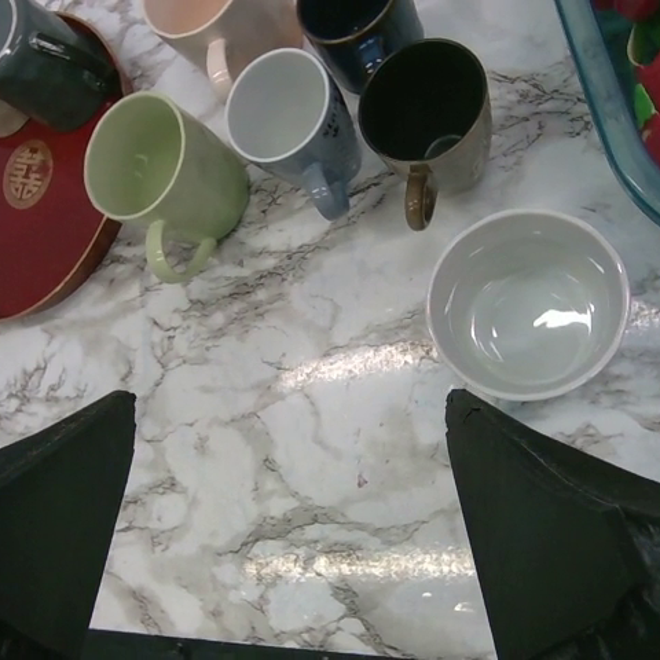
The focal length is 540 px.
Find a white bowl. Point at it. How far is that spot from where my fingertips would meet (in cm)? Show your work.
Where the fingertips would meet: at (288, 404), depth ≈ 14.9 cm
White bowl: at (527, 303), depth ≈ 32.3 cm
Ahead = object depth - fingertip depth = 32.3 - 14.9 = 17.4 cm
Right of the fingertips ≈ 13.6 cm
Down from the fingertips ≈ -3.8 cm
Straight-line distance = sqrt(ahead^2 + right^2 + down^2) = sqrt(17.4^2 + 13.6^2 + (-3.8)^2) = 22.4 cm
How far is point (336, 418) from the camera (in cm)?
36.8
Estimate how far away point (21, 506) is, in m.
0.09
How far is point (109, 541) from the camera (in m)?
0.13
